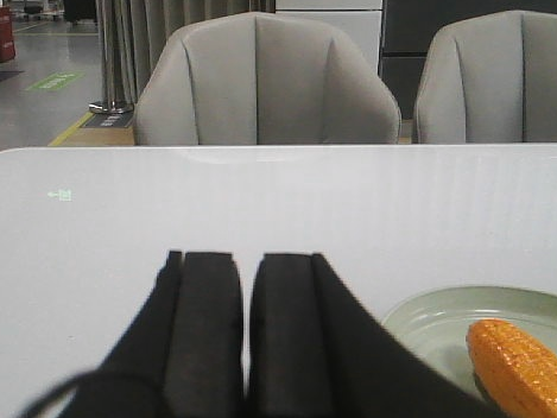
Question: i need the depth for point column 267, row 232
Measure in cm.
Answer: 61.7 cm

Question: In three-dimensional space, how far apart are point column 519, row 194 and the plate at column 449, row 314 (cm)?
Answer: 32.4 cm

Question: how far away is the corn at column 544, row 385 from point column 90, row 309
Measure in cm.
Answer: 33.2 cm

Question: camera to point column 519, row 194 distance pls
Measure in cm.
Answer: 71.9 cm

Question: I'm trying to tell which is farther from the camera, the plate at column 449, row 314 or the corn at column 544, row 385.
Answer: the plate

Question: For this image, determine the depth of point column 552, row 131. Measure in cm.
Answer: 117.3 cm

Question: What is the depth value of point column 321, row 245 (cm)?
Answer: 59.3 cm

